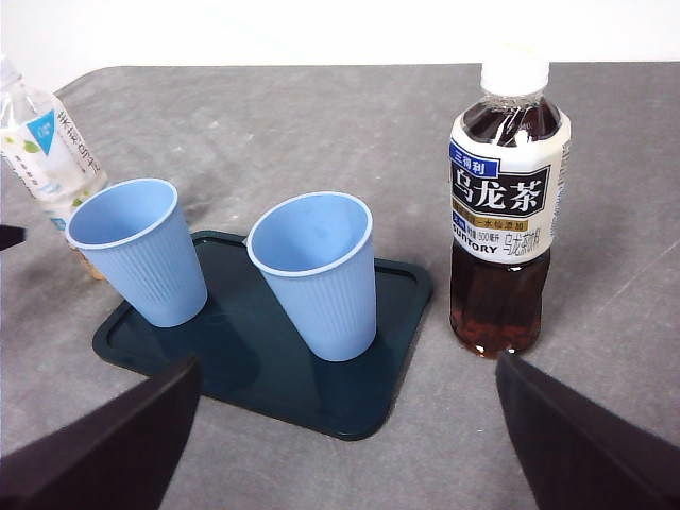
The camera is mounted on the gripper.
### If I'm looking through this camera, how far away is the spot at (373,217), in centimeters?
Approx. 47.7 centimeters

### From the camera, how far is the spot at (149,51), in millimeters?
Approx. 852 millimeters

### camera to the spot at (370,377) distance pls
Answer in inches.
Approx. 13.4 inches

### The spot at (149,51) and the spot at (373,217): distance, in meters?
Approx. 0.621 meters

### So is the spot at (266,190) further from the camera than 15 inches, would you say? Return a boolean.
True

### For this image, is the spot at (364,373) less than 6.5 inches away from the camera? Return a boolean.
False

